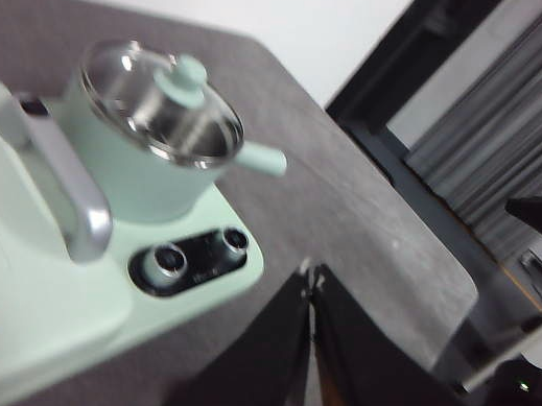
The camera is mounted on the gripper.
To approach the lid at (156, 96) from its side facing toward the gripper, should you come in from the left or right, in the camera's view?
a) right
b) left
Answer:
a) right
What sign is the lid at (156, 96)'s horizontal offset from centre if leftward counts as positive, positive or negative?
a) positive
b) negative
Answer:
a) positive
